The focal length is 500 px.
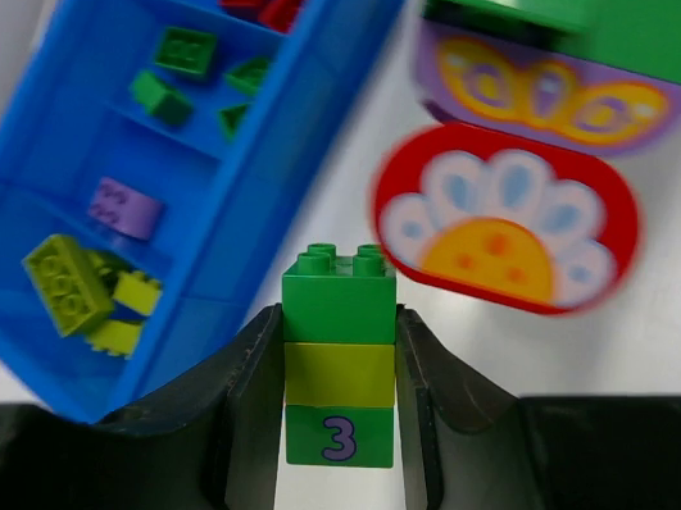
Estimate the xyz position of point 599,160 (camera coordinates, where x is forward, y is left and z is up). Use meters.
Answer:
(0.111, -0.059, 0.021)

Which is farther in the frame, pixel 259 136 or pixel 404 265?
pixel 259 136

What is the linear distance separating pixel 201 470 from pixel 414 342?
0.057 m

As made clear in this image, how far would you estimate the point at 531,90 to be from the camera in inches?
4.45

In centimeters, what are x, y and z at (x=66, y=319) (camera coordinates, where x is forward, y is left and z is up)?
(34.5, 18.4, -4.4)

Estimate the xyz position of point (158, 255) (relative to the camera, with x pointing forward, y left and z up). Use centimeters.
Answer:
(36.6, 13.0, 0.0)

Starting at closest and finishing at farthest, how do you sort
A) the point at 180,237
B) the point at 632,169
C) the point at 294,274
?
the point at 294,274, the point at 632,169, the point at 180,237

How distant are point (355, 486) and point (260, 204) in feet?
0.592

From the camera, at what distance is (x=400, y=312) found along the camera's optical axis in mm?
138

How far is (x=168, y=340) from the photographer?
0.955ft

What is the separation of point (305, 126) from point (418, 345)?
0.233m

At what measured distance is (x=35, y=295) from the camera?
1.345ft

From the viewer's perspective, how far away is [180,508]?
0.061 metres

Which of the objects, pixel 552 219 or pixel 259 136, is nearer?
pixel 552 219

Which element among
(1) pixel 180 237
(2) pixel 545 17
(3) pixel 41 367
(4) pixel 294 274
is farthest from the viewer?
(1) pixel 180 237

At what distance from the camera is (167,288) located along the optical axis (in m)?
0.275

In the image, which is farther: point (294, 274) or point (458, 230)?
point (294, 274)

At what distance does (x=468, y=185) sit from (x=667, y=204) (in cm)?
20.5

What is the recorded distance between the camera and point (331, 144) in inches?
13.55

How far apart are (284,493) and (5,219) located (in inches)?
10.94

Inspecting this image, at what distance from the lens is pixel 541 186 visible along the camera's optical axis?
114 mm

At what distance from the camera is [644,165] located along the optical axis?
0.876 ft

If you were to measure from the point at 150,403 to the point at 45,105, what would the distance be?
1.167ft
